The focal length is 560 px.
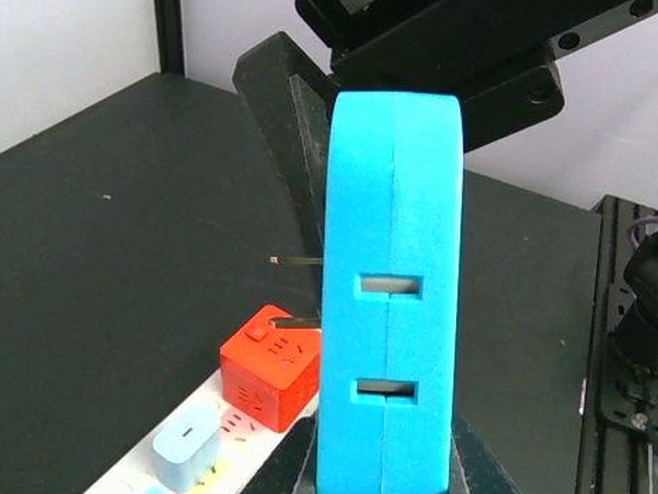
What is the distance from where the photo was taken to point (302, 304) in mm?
561

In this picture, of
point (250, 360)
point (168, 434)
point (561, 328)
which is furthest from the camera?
point (561, 328)

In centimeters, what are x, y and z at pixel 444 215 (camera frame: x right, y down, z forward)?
(1.4, -0.4, 6.7)

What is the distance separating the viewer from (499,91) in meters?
0.155

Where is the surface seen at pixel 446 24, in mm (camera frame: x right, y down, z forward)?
(31, -59, 146)

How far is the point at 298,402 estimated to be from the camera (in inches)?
16.67

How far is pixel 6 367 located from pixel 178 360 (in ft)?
0.443

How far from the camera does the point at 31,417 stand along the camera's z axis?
1.457 feet

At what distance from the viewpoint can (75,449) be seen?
1.402ft

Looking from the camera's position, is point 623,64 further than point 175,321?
Yes

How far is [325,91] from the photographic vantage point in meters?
0.146

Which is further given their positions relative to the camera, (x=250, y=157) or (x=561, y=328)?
(x=250, y=157)

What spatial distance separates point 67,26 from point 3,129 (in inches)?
6.20

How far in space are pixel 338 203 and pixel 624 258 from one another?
706 mm

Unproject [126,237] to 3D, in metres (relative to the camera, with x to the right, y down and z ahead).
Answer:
(-0.214, -0.009, 0.608)

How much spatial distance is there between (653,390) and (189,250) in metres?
0.486

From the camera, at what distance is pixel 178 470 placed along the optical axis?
14.17 inches

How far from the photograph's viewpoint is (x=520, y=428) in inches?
18.71

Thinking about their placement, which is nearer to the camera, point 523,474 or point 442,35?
point 442,35

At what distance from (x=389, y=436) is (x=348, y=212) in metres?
0.028

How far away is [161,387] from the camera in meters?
0.475

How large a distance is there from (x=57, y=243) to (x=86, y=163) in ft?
0.493

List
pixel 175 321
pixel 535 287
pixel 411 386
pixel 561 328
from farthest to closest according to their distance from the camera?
pixel 535 287, pixel 561 328, pixel 175 321, pixel 411 386
